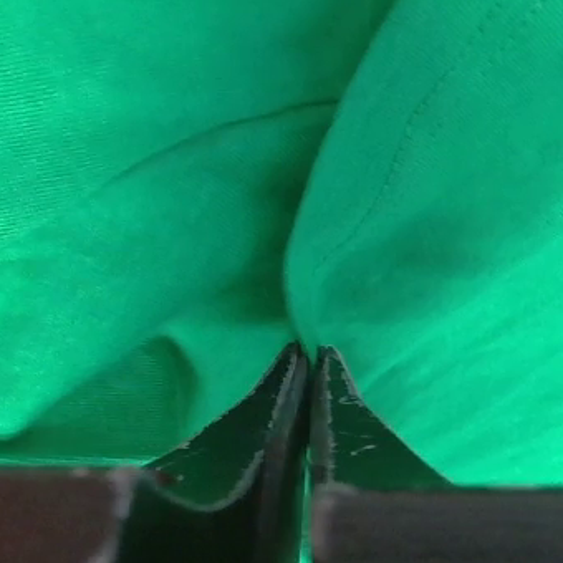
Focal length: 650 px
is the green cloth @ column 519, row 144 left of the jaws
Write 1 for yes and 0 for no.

0

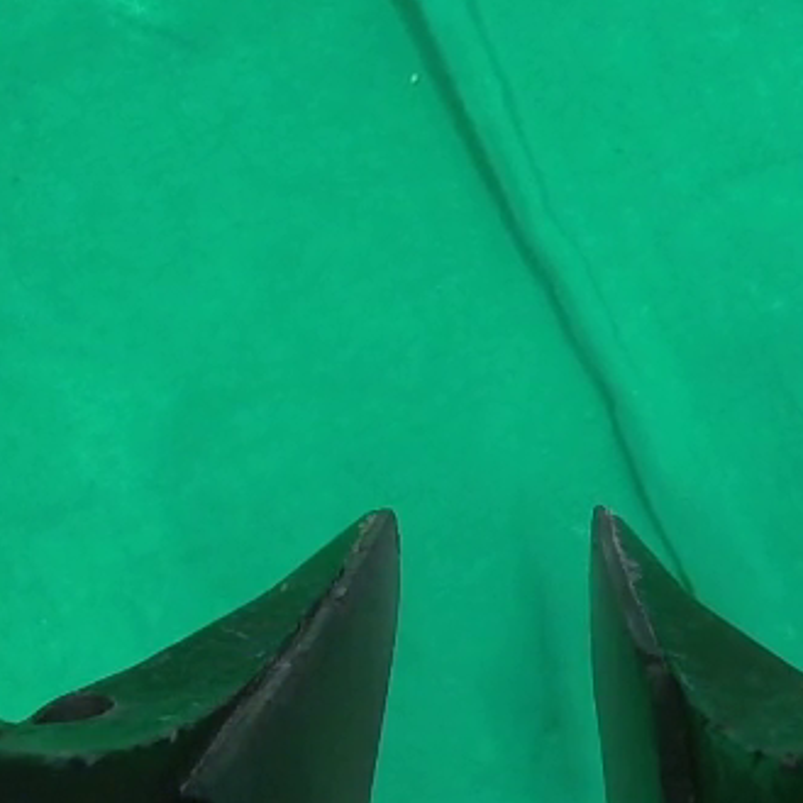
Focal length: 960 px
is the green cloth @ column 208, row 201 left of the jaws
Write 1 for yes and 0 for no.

1

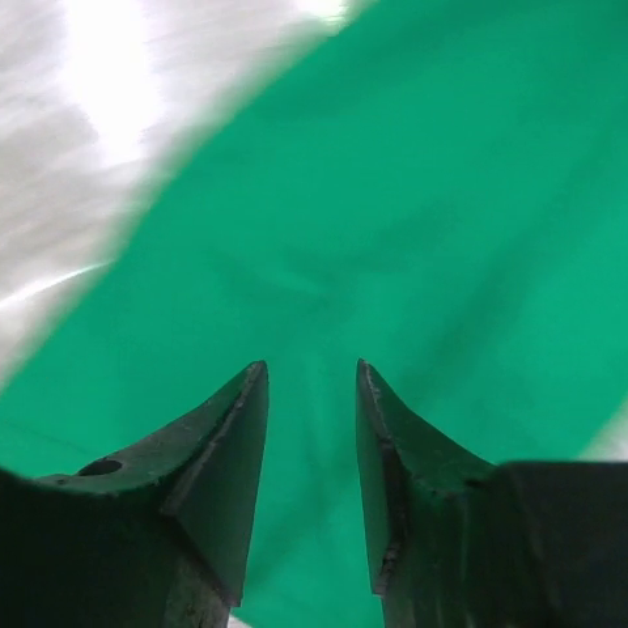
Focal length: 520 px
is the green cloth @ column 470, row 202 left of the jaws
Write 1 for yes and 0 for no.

0

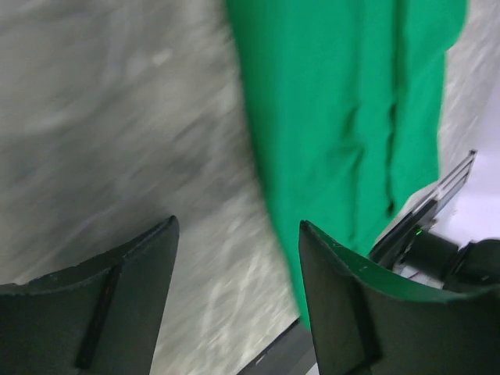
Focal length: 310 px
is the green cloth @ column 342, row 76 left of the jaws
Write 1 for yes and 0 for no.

0

